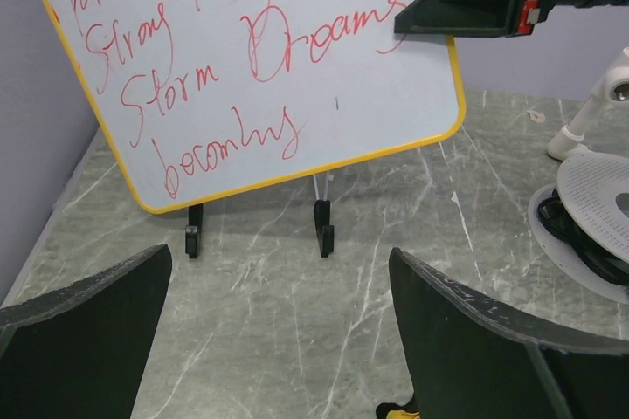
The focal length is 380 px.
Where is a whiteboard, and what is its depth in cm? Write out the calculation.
Location: (253, 93)
Edges: (93, 106), (465, 106)
Span in the image = 465 - 93 = 372 px
Physical span ~ 35.6 cm
Distance = focal length * physical span / span in the image = 380 * 35.6 / 372 = 36.4 cm
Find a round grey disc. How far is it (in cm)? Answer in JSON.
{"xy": [562, 255], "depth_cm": 48.2}
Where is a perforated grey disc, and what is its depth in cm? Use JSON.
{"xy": [611, 188], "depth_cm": 47.6}
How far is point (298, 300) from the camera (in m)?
0.41
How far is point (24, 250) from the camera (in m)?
0.42
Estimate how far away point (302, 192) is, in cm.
50.4
